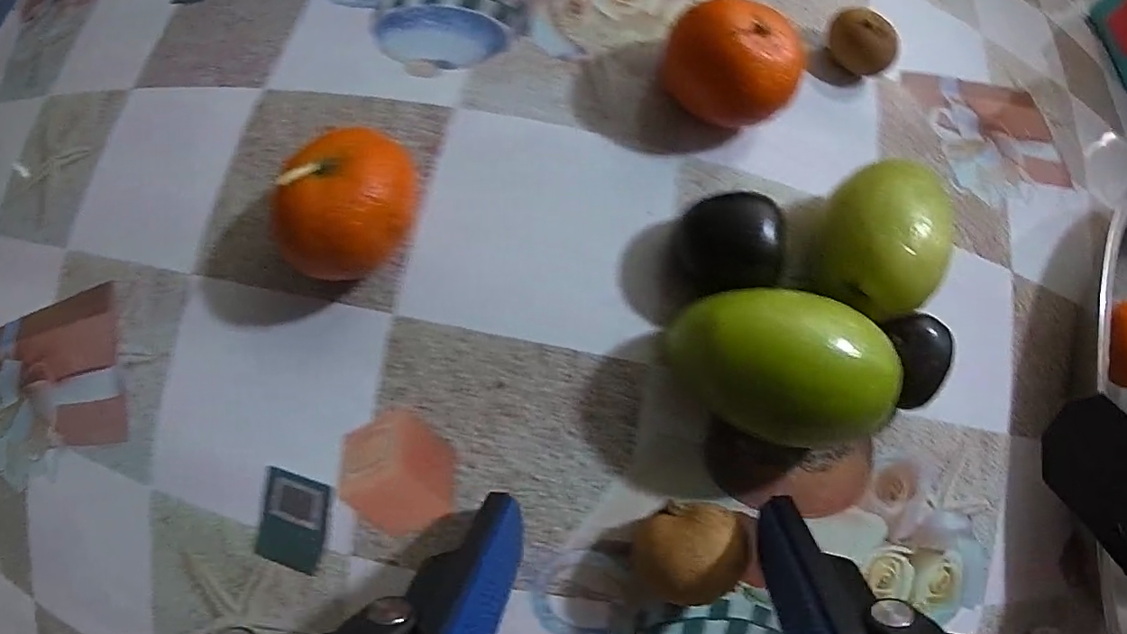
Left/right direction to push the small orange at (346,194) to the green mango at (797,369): right.
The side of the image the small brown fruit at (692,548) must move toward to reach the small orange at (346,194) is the left.
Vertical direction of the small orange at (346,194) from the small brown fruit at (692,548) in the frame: up
